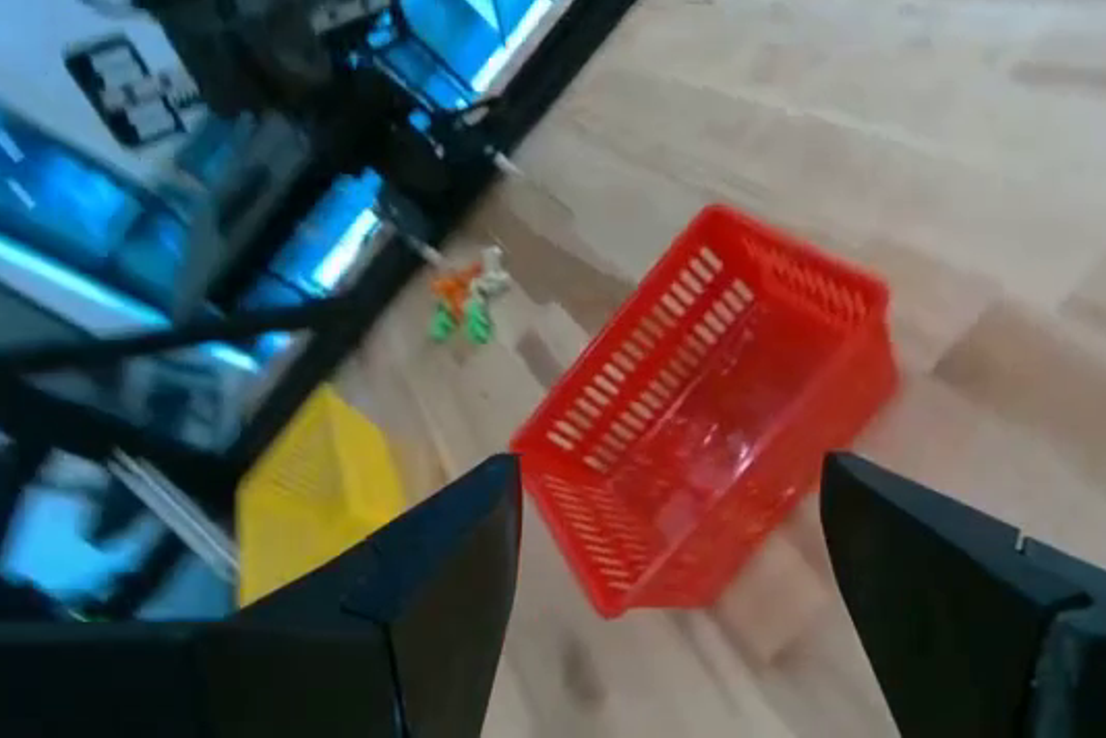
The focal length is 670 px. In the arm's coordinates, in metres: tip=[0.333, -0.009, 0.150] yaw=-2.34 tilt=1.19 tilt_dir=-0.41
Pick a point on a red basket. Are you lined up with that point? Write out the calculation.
Red basket: at (732, 378)
Going straight down, the gripper lands at: (1003, 677)
Error right in the picture ≈ -0.073 m
Error up in the picture ≈ 0.147 m
Picture right, in the arm's axes = (cos(yaw), sin(yaw)) = (cos(-2.34), sin(-2.34)) = (-0.696, -0.718)
Picture up, in the arm's axes = (-sin(yaw), cos(yaw)) = (0.718, -0.696)
Move = error right * picture right + error up * picture up = -0.073 * (-0.696, -0.718) + 0.147 * (0.718, -0.696) = (0.156, -0.050) m
Target = tip + move = (0.333, -0.009) + (0.156, -0.050) = (0.489, -0.059) m
Distance to move = sqrt(0.156^2 + (-0.050)^2) = 0.164 m
Lined up (within 0.02 m)? 0.164 >= 0.02, so no
